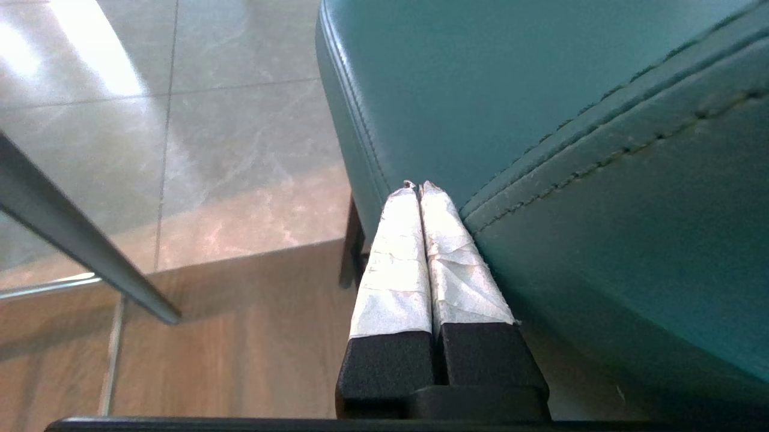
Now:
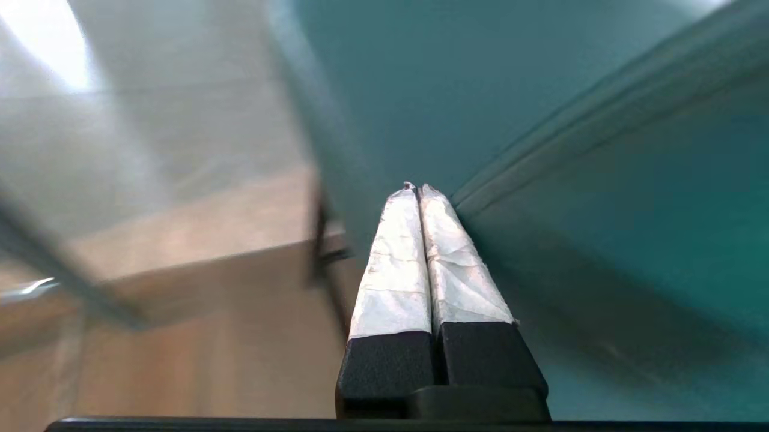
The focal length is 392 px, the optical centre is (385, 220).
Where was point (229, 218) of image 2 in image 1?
[262, 217]
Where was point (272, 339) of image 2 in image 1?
[305, 334]
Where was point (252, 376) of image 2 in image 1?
[285, 370]
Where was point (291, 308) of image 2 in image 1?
[323, 304]
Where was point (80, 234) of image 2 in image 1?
[120, 231]
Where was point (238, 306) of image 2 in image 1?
[271, 302]
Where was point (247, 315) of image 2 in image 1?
[280, 310]
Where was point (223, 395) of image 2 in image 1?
[257, 388]
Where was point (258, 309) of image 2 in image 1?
[290, 305]
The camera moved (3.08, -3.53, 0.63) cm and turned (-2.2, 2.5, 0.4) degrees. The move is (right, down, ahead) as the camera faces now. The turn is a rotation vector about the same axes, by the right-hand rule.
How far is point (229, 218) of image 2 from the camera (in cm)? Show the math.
In image 1: (262, 217)
Lens distortion: small
Without the rotation = (262, 217) rotated by (2.2, -2.5, -0.4) degrees = (243, 203)
Disparity in y = 203 − 218 = -15 px
Pixels from centre = 203 − 220 = -17 px
Depth = (focal length × move down − pixels from centre × move ahead) / disparity = (392 × (-3.53) − (-17) × 0.63) / (-15) = (-1383.76 − (-10.71)) / (-15) = -1373.05 / (-15) = 91.5 cm
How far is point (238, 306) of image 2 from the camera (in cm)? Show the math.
In image 1: (271, 302)
Lens distortion: small
Without the rotation = (271, 302) rotated by (2.2, -2.5, -0.4) degrees = (254, 288)
Disparity in y = 288 − 306 = -18 px
Pixels from centre = 288 − 220 = 68 px
Depth = (focal length × move down − pixels from centre × move ahead) / disparity = (392 × (-3.53) − 68 × 0.63) / (-18) = (-1383.76 − 42.84) / (-18) = -1426.6 / (-18) = 79.3 cm
